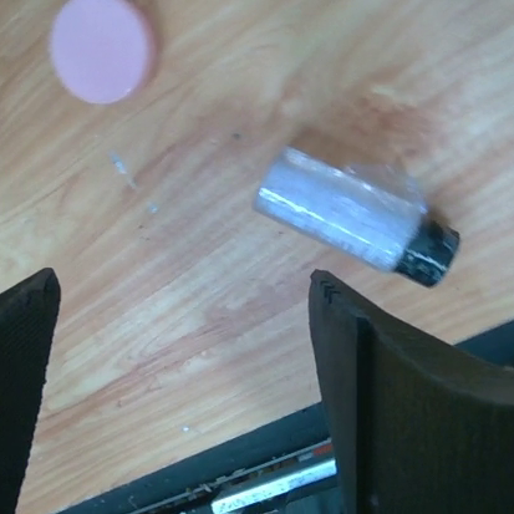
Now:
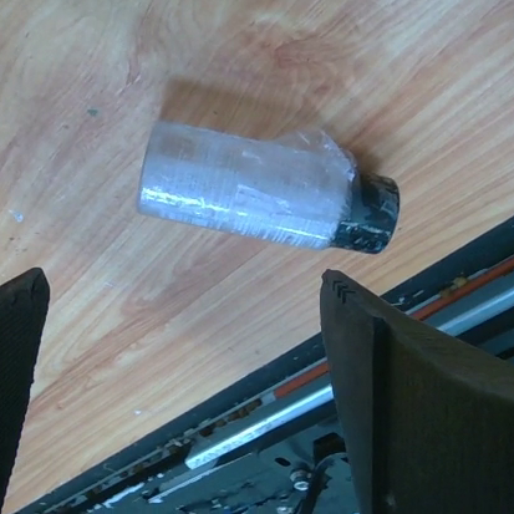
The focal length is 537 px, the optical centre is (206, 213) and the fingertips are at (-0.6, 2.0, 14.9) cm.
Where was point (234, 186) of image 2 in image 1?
[332, 194]
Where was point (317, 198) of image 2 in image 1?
[393, 218]
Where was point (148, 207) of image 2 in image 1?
[260, 203]
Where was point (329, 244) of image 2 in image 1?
[394, 267]
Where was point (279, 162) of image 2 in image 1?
[369, 185]
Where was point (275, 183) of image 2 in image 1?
[363, 198]
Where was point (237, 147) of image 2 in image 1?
[340, 168]
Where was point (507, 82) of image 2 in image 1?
out of view
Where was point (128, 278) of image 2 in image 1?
[220, 283]
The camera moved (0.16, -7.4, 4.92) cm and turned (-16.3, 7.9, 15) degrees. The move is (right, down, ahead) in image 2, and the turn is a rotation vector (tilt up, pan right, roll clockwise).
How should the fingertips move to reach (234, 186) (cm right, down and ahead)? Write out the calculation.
Same point in image 1: (332, 194)
Lens distortion: small
Without the rotation = (332, 194) rotated by (16.3, -7.9, -15) degrees = (231, 15)
Shift in y = 15 - 186 = -171 px
Pixels from centre = 15 - 213 = -198 px
Depth = (focal length * move down - pixels from centre * move ahead) / shift = (537 * (-7.4) - (-198) * 4.92) / (-171) = (-3973.8 - (-974.16)) / (-171) = -2999.64 / (-171) = 17.5 cm
Right of the camera = (x - centre x) * depth / focal length = (234 - 206) * 17.5 / 537 = 0.9 cm
Down from the camera = (y - centre y) * depth / focal length = (186 - 213) * 17.5 / 537 = -0.9 cm
From the fingertips = (right, down, depth) - fingertips = (0.9, -0.9, 17.5) - (-0.6, 2.0, 14.9) = (1.5, -2.9, 2.6) cm
Would the fingertips close on that exact spot? no
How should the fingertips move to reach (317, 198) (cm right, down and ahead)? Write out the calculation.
Same point in image 1: (393, 218)
Lens distortion: small
Without the rotation = (393, 218) rotated by (16.3, -7.9, -15) degrees = (296, 25)
Shift in y = 25 - 198 = -173 px
Pixels from centre = 25 - 213 = -188 px
Depth = (focal length * move down - pixels from centre * move ahead) / shift = (537 * (-7.4) - (-188) * 4.92) / (-173) = (-3973.8 - (-924.96)) / (-173) = -3048.84 / (-173) = 17.6 cm
Right of the camera = (x - centre x) * depth / focal length = (317 - 206) * 17.6 / 537 = 3.6 cm
Down from the camera = (y - centre y) * depth / focal length = (198 - 213) * 17.6 / 537 = -0.5 cm
From the fingertips = (right, down, depth) - fingertips = (3.6, -0.5, 17.6) - (-0.6, 2.0, 14.9) = (4.2, -2.5, 2.7) cm
Would the fingertips close on that exact spot? no
